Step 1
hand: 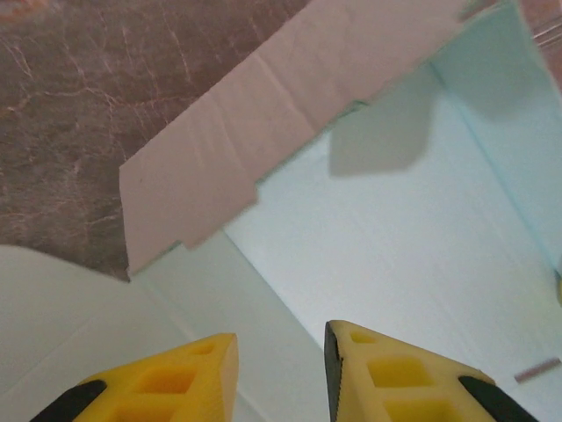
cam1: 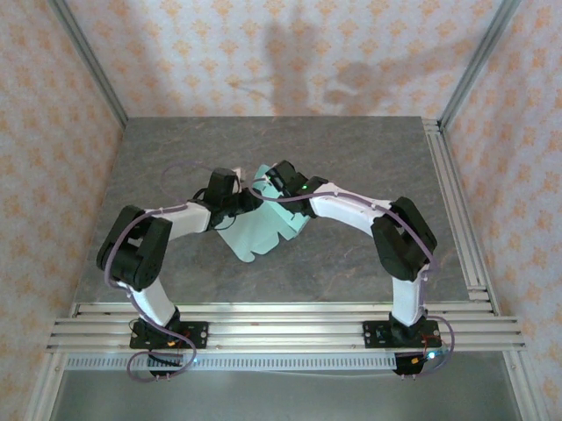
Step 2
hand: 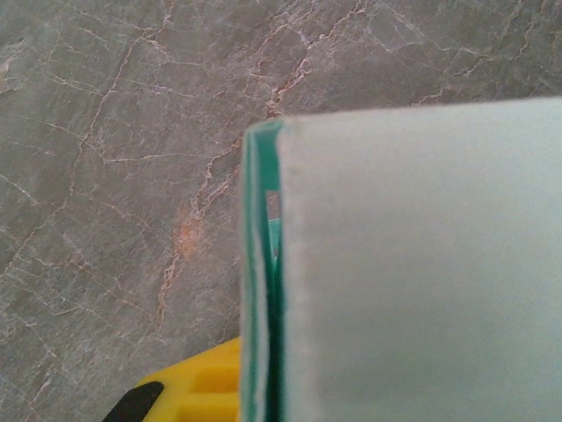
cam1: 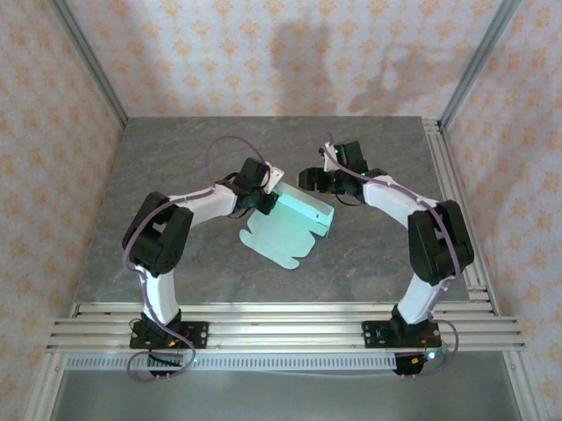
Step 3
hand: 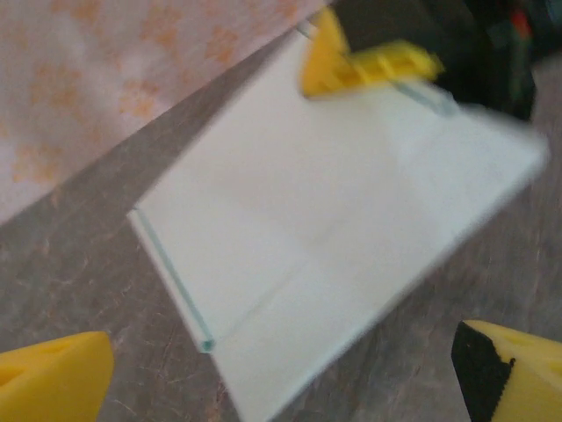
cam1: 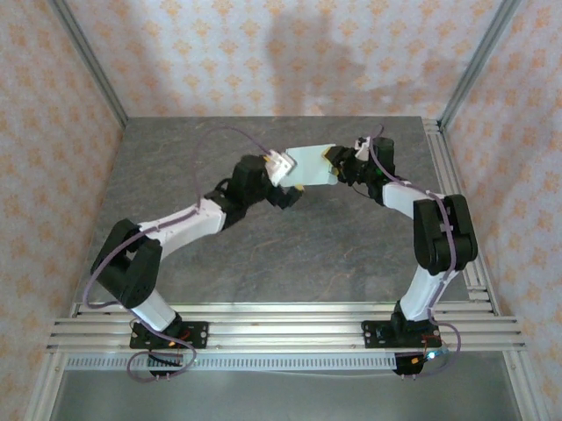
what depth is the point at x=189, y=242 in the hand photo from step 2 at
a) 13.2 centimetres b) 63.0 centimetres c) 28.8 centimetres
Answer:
a
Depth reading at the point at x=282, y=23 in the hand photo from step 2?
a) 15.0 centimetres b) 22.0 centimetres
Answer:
a
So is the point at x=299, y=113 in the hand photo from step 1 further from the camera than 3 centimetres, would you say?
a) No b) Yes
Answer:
b
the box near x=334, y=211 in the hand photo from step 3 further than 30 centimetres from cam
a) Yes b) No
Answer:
b
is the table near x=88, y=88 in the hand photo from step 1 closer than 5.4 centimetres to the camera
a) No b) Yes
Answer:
a
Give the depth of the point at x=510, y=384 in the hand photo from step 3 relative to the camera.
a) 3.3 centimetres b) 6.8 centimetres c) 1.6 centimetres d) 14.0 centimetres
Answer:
b
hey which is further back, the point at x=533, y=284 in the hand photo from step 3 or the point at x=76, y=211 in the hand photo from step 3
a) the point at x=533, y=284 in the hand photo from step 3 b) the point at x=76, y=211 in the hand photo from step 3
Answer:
b
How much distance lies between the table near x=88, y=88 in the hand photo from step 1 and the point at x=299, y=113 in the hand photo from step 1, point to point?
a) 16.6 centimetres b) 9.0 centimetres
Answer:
b
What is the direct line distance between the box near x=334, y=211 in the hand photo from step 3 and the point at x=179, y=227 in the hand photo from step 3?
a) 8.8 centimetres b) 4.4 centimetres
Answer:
a
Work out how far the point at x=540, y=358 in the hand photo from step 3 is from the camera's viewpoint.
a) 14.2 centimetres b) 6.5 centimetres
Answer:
b
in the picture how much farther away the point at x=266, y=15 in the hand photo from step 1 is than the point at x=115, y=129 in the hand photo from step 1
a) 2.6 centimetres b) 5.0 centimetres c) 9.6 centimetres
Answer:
b
